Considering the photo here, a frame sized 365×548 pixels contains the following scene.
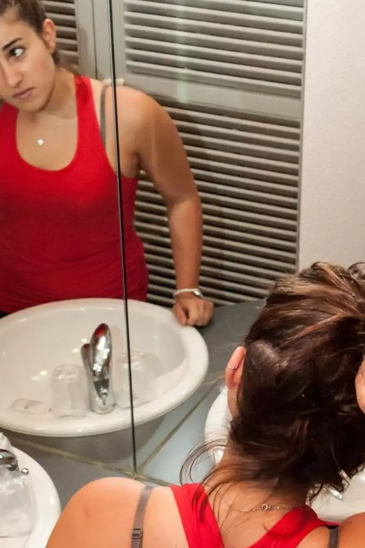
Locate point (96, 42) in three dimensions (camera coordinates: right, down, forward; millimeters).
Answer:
(-128, -346, 1454)

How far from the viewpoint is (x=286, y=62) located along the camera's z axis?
1666mm

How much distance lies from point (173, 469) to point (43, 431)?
0.24 meters

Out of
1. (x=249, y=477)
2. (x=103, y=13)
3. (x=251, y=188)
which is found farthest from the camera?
(x=251, y=188)

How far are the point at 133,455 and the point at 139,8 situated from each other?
75cm

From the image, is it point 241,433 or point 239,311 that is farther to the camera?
point 239,311

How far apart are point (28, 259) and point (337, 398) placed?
82cm

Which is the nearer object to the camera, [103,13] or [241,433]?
[241,433]

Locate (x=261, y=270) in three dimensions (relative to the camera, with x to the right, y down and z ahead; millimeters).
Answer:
(149, -6, 1779)

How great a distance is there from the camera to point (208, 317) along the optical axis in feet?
5.77

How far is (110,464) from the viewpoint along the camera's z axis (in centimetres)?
165

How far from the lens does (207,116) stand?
65.7 inches

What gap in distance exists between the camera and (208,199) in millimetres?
1702

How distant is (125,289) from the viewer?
1668 millimetres

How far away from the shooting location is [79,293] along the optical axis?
165cm

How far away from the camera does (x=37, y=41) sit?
4.70 feet

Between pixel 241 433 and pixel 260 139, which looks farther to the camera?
pixel 260 139

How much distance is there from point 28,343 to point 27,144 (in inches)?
14.3

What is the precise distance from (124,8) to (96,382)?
2.06ft

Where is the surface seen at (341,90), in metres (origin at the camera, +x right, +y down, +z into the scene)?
(0.28, -0.32, 1.67)

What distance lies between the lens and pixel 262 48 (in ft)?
5.44

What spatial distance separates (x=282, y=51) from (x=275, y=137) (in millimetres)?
148

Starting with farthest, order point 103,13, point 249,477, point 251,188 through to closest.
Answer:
1. point 251,188
2. point 103,13
3. point 249,477
